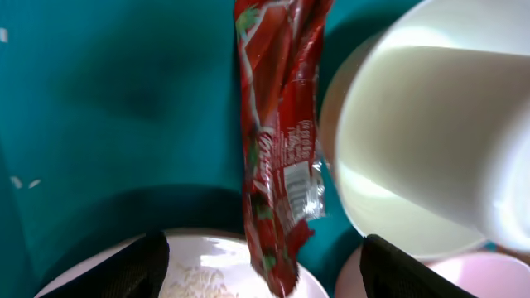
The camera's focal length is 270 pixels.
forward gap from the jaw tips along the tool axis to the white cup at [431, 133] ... 0.8 cm
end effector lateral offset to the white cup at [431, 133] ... 5.4 cm to the right
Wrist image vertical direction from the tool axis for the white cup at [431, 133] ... up
